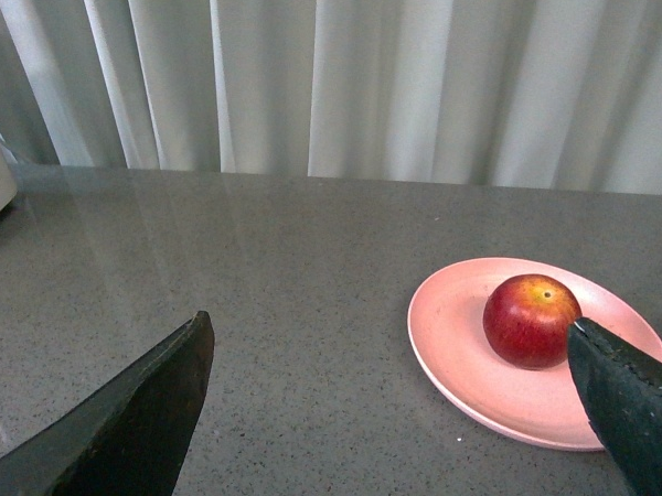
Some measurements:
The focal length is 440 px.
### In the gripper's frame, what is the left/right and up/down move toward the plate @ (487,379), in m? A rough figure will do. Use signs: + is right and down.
[0.11, 0.23]

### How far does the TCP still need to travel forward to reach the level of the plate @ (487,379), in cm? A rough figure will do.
19

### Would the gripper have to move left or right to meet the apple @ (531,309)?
right

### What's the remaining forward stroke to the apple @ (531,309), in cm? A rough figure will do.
20

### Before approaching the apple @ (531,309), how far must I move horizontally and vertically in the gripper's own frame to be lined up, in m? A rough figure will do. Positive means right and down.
[0.14, 0.16]

